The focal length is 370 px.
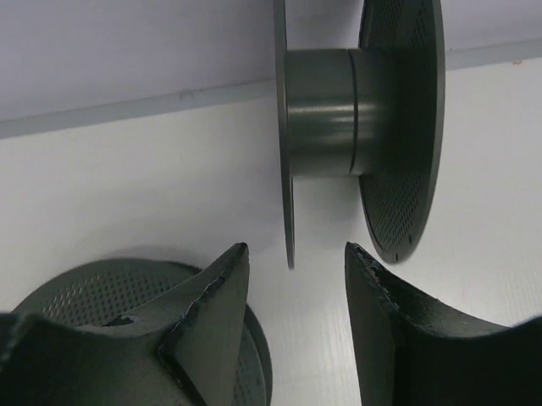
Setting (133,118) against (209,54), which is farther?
(133,118)

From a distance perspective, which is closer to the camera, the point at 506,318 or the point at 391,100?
the point at 391,100

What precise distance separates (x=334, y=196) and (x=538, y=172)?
19.1 centimetres

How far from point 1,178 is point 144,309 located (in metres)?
0.363

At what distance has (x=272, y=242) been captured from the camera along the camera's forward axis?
1.074ft

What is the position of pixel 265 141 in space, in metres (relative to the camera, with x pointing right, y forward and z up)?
(-0.004, 0.347, 0.057)

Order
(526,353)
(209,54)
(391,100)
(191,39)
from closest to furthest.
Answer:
(526,353), (391,100), (191,39), (209,54)

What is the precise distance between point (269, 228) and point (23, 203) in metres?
0.231

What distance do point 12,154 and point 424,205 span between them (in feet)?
1.246

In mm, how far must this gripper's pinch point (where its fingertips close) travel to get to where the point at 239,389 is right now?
143

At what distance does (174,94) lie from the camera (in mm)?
361

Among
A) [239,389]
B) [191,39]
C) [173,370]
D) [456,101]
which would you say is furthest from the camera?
[456,101]

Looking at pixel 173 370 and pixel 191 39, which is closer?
pixel 173 370

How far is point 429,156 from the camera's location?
0.540 feet

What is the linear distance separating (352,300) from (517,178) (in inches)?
11.20

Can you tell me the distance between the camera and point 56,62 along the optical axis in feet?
0.988

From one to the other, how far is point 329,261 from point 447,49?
0.237m

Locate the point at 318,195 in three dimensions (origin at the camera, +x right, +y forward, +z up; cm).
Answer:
(4.4, 33.2, 0.6)

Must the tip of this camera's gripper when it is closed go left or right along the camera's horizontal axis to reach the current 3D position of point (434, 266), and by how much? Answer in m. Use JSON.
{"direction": "right", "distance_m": 0.131}

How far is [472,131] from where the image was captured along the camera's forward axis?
0.330 m

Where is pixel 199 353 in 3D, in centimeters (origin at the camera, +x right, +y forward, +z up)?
(-1.4, 7.6, -3.1)

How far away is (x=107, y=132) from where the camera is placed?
36.5cm

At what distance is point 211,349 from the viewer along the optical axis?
86 mm

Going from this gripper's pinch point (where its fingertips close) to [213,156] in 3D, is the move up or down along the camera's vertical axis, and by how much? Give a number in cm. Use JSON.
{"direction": "up", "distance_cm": 6.3}

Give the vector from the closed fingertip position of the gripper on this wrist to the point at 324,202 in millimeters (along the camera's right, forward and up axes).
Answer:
(37, 182, 20)

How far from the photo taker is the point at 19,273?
0.344 metres

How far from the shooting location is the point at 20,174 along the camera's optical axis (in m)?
0.365
